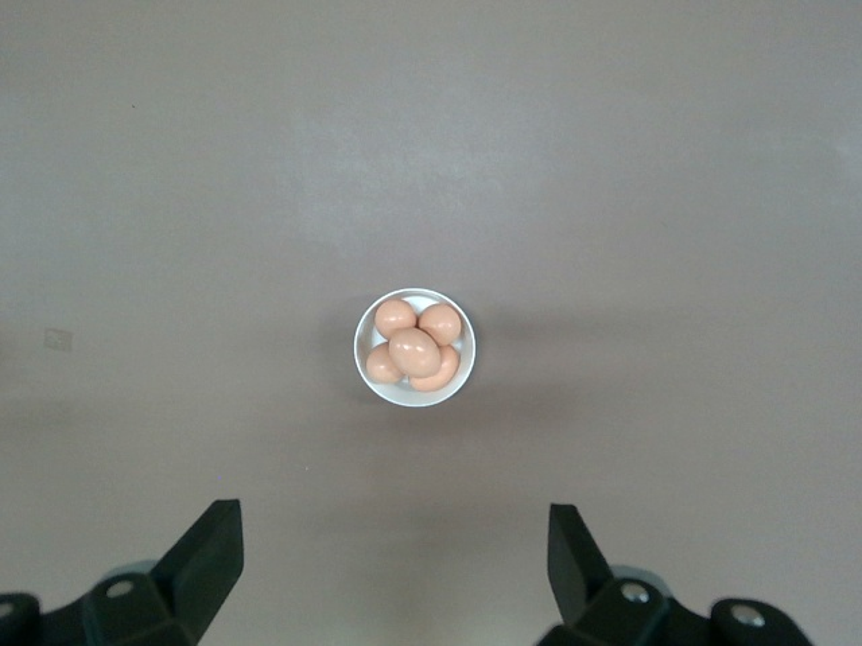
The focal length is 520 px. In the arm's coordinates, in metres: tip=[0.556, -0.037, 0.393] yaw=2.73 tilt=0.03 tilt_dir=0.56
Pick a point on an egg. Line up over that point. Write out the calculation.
Egg: at (414, 353)
Spot straight below the gripper: (425, 339)
Error right in the picture: about -0.010 m
Error up in the picture: about -0.012 m
Picture right, in the arm's axes = (cos(yaw), sin(yaw)) = (cos(2.73), sin(2.73)) = (-0.916, 0.400)
Picture up, in the arm's axes = (-sin(yaw), cos(yaw)) = (-0.400, -0.916)
Move = error right * picture right + error up * picture up = -0.010 * (-0.916, 0.400) + (-0.012) * (-0.400, -0.916) = (0.014, 0.007) m
Goal = tip + move = (0.556, -0.037) + (0.014, 0.007) = (0.570, -0.030) m
Length of the move = sqrt(0.014^2 + 0.007^2) = 0.016 m
Lined up before the move (within 0.02 m)? 0.016 < 0.02, so yes
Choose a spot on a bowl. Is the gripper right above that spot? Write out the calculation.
Bowl: at (399, 393)
Spot straight below the gripper: (425, 339)
Error right in the picture: about -0.028 m
Error up in the picture: about -0.059 m
Picture right, in the arm's axes = (cos(yaw), sin(yaw)) = (cos(2.73), sin(2.73)) = (-0.916, 0.400)
Picture up, in the arm's axes = (-sin(yaw), cos(yaw)) = (-0.400, -0.916)
Move = error right * picture right + error up * picture up = -0.028 * (-0.916, 0.400) + (-0.059) * (-0.400, -0.916) = (0.049, 0.043) m
Goal = tip + move = (0.556, -0.037) + (0.049, 0.043) = (0.605, 0.006) m
Length of the move = sqrt(0.049^2 + 0.043^2) = 0.065 m
Lined up (within 0.02 m)? 0.065 >= 0.02, so no
